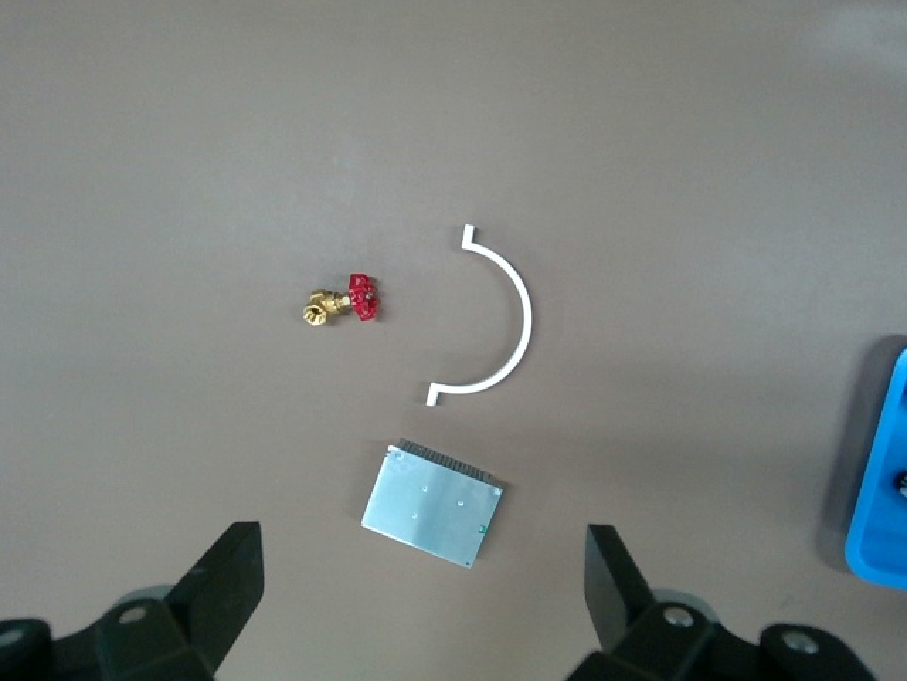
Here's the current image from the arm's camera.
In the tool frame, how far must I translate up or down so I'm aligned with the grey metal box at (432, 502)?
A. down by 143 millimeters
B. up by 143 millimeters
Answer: A
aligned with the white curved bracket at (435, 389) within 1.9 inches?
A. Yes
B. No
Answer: A
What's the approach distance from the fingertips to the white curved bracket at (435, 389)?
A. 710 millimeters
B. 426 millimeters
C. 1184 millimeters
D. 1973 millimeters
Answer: B
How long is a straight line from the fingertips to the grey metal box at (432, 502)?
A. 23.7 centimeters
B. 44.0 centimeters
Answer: B
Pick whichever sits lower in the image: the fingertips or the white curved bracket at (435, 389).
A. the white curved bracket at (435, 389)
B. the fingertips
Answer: B
